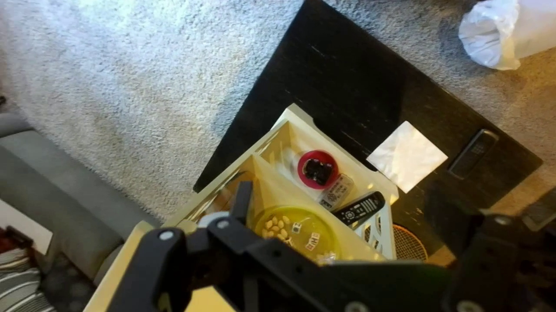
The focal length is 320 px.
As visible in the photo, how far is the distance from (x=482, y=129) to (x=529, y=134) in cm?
47.0

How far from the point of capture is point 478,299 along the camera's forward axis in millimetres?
72

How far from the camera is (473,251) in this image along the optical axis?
94mm

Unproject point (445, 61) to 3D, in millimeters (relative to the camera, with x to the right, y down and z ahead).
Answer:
(606, -352, 1168)

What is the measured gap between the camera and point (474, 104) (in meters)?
1.181

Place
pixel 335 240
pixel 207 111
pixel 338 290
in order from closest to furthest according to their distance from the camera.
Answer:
pixel 338 290 → pixel 335 240 → pixel 207 111

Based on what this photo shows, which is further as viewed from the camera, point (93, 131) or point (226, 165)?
point (93, 131)

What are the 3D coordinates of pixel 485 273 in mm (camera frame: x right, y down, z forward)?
(54, 31, 84)

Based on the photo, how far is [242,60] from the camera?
1.378 m

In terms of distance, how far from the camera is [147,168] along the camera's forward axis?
1720 millimetres

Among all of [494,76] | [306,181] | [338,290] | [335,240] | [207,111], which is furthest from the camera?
[207,111]

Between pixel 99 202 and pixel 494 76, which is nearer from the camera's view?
pixel 494 76

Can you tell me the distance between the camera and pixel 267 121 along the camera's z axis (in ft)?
3.390

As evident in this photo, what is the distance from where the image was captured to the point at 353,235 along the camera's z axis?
2.124ft

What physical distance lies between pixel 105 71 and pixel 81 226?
2.507 feet

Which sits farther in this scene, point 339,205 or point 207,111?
point 207,111

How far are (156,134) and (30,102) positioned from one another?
81.9 cm

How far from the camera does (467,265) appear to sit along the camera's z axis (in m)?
0.088

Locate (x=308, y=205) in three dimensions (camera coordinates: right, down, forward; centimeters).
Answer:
(5.8, 9.9, 65.1)

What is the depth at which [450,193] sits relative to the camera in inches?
5.59

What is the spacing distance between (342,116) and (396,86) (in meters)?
0.170

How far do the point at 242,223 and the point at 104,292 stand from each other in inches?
13.16

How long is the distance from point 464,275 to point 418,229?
1037 mm
